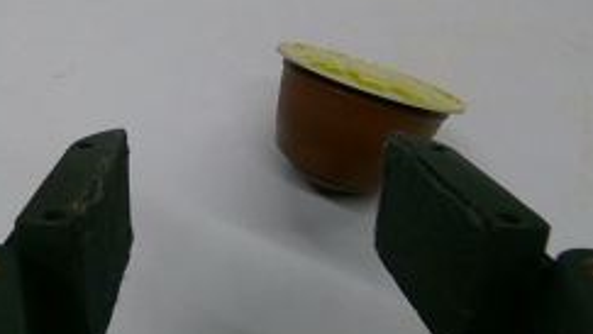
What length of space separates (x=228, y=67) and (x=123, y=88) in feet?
0.133

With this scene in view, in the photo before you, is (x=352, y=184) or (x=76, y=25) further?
(x=76, y=25)

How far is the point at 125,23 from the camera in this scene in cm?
21.2

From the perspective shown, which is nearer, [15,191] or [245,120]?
[15,191]

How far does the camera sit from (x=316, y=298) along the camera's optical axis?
0.480 ft

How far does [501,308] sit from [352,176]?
0.074 metres

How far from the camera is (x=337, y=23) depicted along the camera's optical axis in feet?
0.730

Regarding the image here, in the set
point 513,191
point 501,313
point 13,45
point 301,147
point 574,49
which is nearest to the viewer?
point 501,313

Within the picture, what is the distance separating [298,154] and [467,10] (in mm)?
127

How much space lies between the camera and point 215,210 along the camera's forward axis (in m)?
0.160

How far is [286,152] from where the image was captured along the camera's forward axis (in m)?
0.153

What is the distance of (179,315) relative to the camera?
0.454 ft

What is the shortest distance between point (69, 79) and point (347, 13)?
0.117m

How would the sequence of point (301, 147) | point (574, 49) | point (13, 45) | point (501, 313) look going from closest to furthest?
1. point (501, 313)
2. point (301, 147)
3. point (13, 45)
4. point (574, 49)

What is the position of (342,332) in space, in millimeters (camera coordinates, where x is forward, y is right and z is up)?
(141, 11, -43)

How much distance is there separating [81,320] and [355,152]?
8.9 cm

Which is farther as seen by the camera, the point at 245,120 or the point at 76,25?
the point at 76,25

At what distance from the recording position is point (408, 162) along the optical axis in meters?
0.093

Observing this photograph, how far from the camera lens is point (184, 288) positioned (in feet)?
0.470

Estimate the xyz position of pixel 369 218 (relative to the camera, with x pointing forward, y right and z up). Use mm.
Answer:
(164, 21, -15)

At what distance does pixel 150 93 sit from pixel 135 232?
58mm

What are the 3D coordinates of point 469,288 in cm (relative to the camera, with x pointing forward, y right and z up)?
(7.9, 2.4, -1.7)

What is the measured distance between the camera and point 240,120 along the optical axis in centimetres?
18.4
